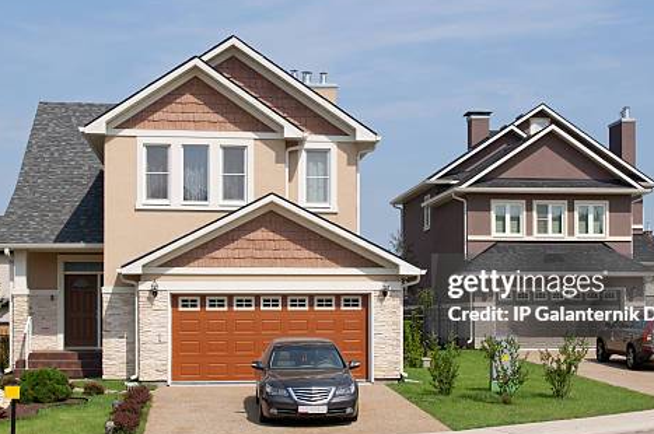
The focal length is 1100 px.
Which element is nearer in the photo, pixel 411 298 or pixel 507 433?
pixel 507 433

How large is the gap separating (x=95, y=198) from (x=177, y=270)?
588 centimetres

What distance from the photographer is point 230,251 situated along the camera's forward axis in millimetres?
28133

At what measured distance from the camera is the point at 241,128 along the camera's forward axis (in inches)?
1182

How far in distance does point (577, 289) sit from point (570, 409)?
19885mm

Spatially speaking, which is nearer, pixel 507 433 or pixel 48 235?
pixel 507 433

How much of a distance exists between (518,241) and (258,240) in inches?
725

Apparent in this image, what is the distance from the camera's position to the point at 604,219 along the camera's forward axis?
44.4 meters

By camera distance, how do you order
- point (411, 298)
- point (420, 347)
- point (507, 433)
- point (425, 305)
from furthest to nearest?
point (411, 298) > point (425, 305) > point (420, 347) > point (507, 433)

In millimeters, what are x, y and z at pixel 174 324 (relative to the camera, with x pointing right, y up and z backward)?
(-3866, -2713, -28071)

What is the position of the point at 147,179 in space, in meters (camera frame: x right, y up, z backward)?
(-4.80, 1.00, -29.65)

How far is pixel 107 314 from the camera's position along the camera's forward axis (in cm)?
2901

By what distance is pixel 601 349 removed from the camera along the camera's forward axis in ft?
114

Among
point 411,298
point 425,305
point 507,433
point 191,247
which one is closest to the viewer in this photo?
point 507,433

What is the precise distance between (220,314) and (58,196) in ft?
24.3

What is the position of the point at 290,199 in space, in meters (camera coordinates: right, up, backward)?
(-1.02, 0.49, -31.02)

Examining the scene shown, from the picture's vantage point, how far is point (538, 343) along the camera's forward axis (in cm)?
4164

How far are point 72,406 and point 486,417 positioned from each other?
878 cm

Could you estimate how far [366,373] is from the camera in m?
28.4

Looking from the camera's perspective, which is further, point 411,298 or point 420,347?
point 411,298

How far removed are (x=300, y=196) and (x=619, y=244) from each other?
17.9 m

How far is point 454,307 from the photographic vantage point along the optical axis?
42.8m

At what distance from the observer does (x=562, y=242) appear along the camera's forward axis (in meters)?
44.1
